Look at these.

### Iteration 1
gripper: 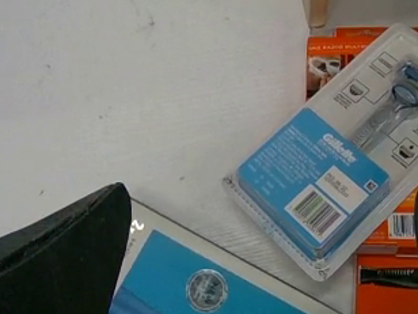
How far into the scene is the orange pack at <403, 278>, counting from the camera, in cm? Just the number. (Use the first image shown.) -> 36.2

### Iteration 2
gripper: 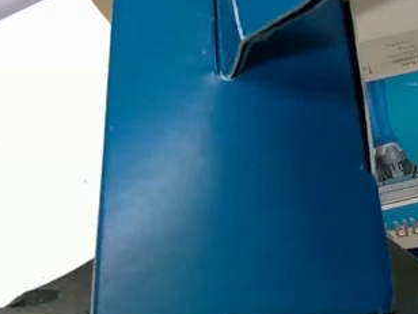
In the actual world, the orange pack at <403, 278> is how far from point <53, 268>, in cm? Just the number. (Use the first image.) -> 30.9

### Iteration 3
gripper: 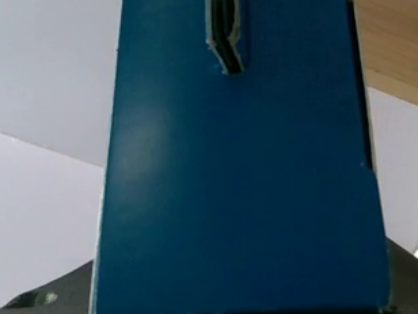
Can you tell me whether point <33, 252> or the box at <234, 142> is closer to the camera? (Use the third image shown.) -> box at <234, 142>
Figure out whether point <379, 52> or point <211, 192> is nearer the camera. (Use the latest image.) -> point <211, 192>
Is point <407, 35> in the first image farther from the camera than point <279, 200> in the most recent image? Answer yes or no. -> yes
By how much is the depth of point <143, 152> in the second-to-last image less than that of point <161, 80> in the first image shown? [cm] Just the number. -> 38.3
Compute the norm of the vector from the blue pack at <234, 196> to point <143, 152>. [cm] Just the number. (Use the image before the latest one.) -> 1.5
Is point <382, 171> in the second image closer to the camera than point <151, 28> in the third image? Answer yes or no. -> no
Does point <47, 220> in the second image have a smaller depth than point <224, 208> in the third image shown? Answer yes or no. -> no
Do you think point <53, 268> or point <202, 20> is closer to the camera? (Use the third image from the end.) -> point <53, 268>
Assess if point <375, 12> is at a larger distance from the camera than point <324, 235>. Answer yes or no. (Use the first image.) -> yes
